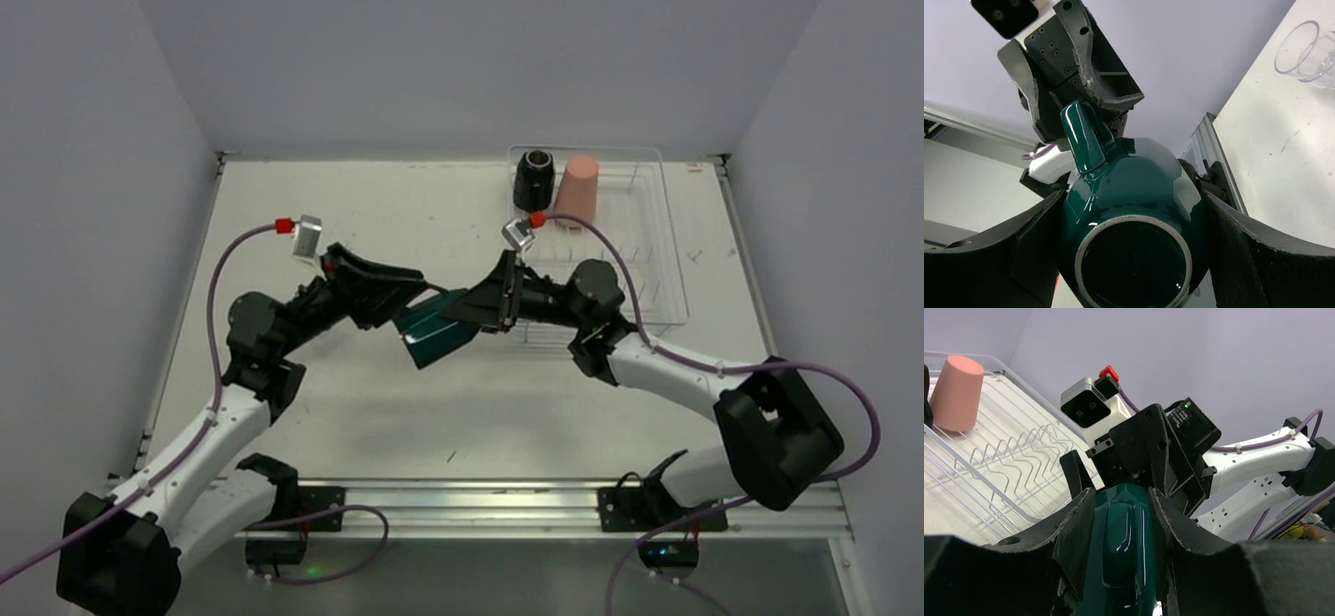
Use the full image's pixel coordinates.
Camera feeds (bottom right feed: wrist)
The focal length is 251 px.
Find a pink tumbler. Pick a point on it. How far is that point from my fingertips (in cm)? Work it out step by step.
Where the fingertips would meet: at (1119, 505), depth ≈ 14.8 cm
Pink tumbler: at (959, 391), depth ≈ 45.9 cm
Ahead = object depth - fingertip depth = 45.9 - 14.8 = 31.1 cm
Right of the fingertips ≈ -31.4 cm
Down from the fingertips ≈ -15.8 cm
Straight-line distance = √(ahead² + right² + down²) = √(31.1² + (-31.4)² + (-15.8)²) = 46.9 cm
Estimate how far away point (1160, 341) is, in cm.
71.4
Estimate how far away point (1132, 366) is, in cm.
75.8
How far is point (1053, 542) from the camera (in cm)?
7.5
